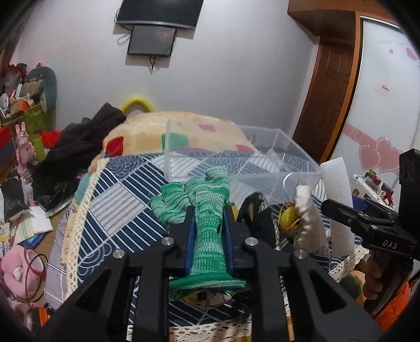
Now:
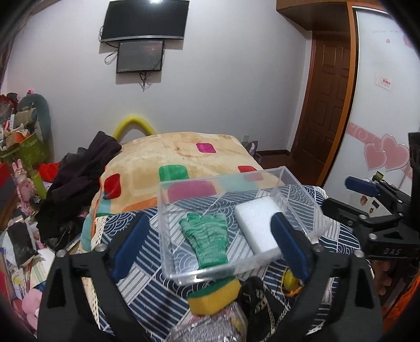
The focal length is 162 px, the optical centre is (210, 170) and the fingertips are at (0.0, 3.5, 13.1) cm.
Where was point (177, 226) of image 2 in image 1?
[177, 166]
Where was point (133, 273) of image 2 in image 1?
[128, 201]
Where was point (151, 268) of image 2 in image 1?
[147, 196]
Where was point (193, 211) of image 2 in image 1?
[194, 157]
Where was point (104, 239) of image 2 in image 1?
[105, 172]
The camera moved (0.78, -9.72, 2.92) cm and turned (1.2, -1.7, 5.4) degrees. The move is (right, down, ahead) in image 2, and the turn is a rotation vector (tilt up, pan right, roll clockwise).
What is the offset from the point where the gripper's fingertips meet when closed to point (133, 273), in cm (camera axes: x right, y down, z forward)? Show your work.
Match in image 1: (128, 201)
Lens distortion: too large to triangulate
Depth by eye ~ 19.1 cm
Right of the camera ~ -11.9 cm
Down from the camera ~ 16.0 cm
Offset = (right, down, depth) - fingertips = (-11.9, 16.0, 19.1) - (0.0, 3.5, 13.1) = (-11.9, 12.5, 6.0) cm
Between the fingers? no
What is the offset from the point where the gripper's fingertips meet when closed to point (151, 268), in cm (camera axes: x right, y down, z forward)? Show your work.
Match in image 1: (147, 196)
Lens distortion: too large to triangulate
Depth by eye ~ 20.5 cm
Right of the camera ~ -9.2 cm
Down from the camera ~ 15.2 cm
Offset = (right, down, depth) - fingertips = (-9.2, 15.2, 20.5) - (0.0, 3.5, 13.1) = (-9.2, 11.7, 7.4) cm
Between the fingers? no
